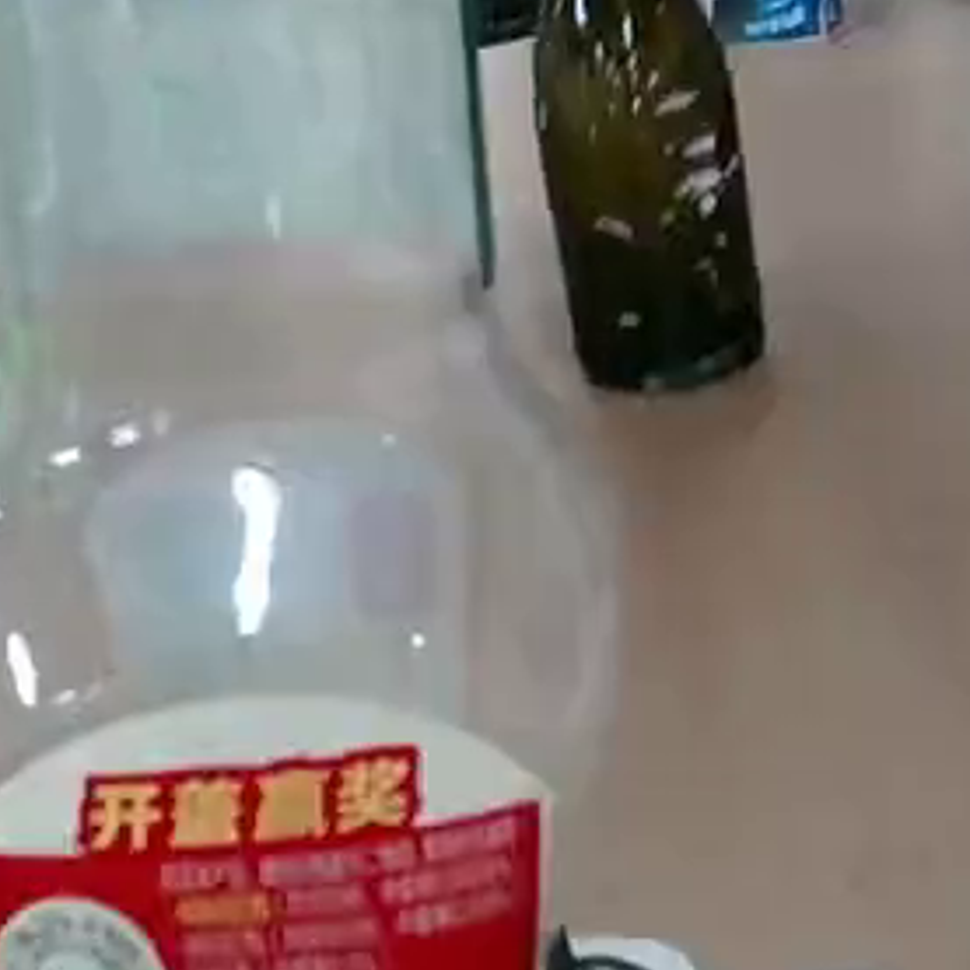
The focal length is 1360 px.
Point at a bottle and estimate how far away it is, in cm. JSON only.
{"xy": [628, 64], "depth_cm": 54.9}
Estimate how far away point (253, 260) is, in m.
0.09
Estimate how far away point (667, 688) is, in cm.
39.3
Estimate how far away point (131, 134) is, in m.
0.09
